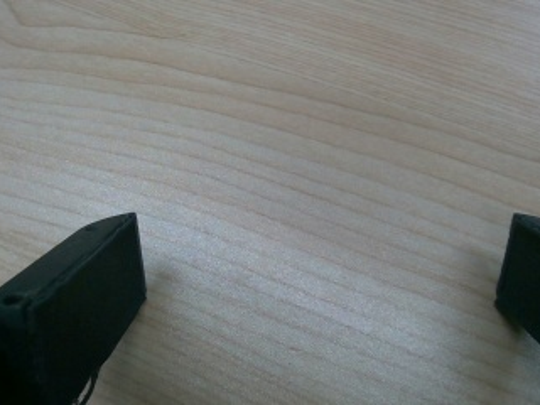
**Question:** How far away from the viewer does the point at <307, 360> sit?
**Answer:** 90 millimetres

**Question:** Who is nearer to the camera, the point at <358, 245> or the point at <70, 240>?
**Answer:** the point at <70, 240>

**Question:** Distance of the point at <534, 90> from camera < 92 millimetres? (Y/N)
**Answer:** N

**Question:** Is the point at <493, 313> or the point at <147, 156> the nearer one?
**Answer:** the point at <493, 313>

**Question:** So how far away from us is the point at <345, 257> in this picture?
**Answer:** 101 millimetres

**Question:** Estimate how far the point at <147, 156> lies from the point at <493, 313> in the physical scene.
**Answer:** 110 millimetres

